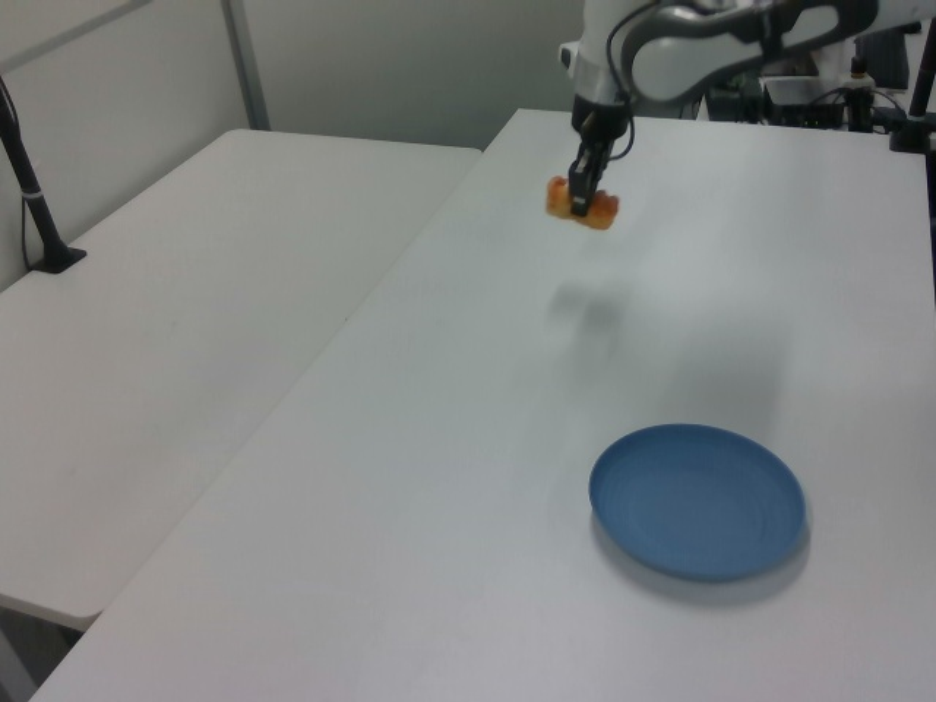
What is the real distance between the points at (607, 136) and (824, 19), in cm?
32.0
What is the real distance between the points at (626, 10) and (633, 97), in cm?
11.9
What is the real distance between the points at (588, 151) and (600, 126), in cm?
4.0
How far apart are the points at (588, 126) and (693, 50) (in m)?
0.224
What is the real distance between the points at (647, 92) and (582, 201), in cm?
26.2
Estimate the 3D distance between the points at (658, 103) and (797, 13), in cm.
16.6
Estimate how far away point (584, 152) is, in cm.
116.7
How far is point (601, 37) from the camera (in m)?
1.055
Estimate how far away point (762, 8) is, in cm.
90.1
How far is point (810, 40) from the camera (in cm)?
89.9
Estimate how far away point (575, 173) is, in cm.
116.2
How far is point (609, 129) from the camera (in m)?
1.139
